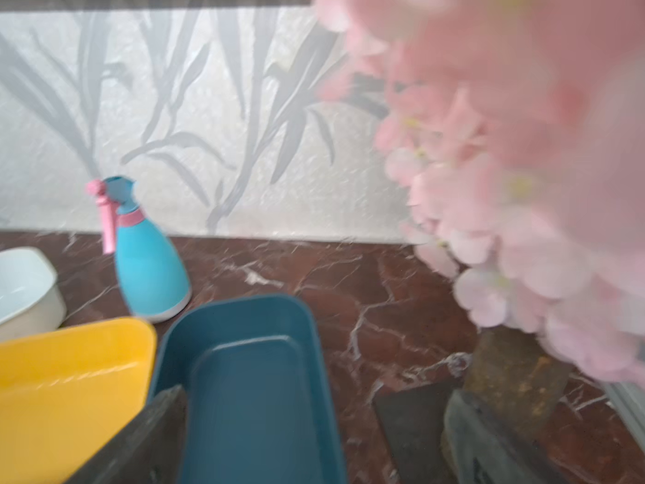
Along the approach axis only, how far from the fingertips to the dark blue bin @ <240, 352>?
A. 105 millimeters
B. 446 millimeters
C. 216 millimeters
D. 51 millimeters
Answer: C. 216 millimeters
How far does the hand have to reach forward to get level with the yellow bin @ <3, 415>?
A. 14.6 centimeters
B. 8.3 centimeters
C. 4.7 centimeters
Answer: A. 14.6 centimeters
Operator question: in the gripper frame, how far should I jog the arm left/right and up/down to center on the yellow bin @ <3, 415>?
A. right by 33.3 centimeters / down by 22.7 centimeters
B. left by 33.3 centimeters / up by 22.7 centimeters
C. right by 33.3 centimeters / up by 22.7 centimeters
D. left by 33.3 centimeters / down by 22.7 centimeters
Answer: D. left by 33.3 centimeters / down by 22.7 centimeters
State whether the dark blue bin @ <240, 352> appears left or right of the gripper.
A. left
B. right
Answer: A. left
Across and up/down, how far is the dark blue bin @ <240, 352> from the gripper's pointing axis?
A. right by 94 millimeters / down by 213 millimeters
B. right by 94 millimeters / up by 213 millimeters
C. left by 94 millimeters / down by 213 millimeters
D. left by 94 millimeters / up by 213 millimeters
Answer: C. left by 94 millimeters / down by 213 millimeters
